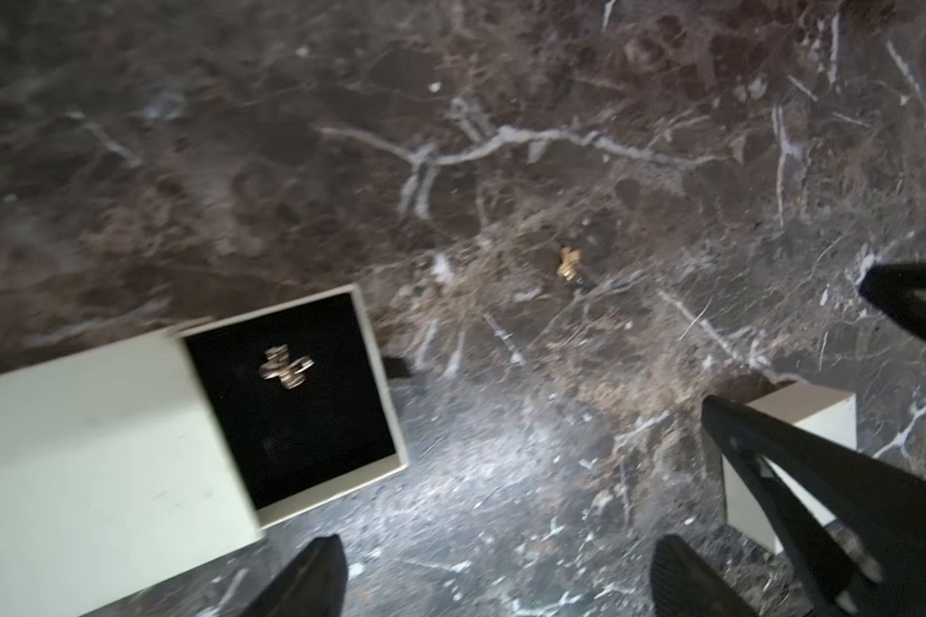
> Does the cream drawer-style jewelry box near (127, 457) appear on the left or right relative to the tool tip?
Left.
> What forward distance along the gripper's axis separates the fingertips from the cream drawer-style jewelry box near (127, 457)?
~36 mm.
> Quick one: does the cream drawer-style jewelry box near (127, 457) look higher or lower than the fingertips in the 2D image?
Higher.
